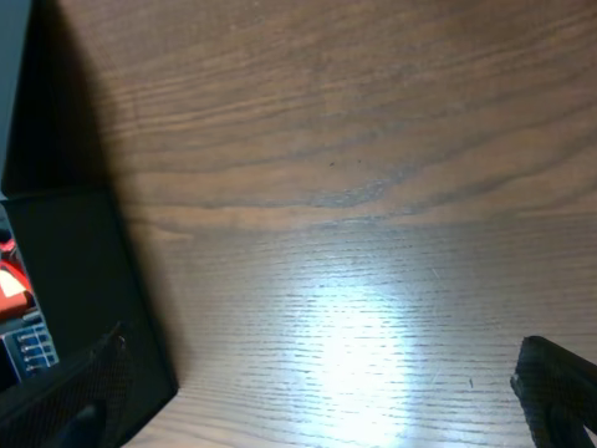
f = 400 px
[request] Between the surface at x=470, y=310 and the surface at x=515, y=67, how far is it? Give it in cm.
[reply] approximately 14.0 centimetres
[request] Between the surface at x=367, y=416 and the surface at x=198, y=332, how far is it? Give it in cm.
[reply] approximately 14.2 centimetres
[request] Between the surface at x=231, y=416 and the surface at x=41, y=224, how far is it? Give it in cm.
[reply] approximately 19.9 centimetres
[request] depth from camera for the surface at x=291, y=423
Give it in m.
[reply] approximately 0.307 metres
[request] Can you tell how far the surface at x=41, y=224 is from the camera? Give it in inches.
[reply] approximately 10.4 inches
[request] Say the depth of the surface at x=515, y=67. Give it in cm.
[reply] approximately 20.5 centimetres
